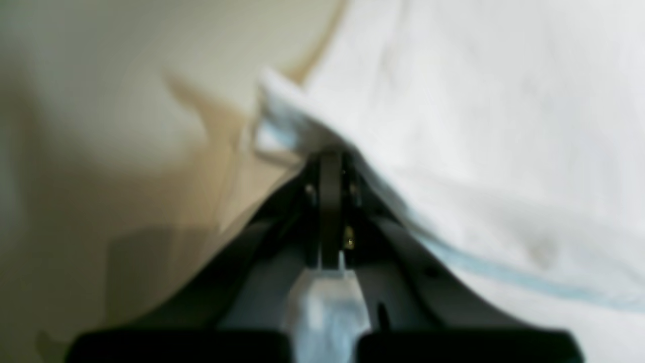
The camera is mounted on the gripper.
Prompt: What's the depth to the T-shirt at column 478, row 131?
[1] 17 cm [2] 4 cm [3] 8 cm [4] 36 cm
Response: [1] 17 cm

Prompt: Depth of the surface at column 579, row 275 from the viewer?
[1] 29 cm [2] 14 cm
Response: [2] 14 cm

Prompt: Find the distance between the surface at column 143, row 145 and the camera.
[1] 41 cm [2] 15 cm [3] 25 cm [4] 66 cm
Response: [2] 15 cm

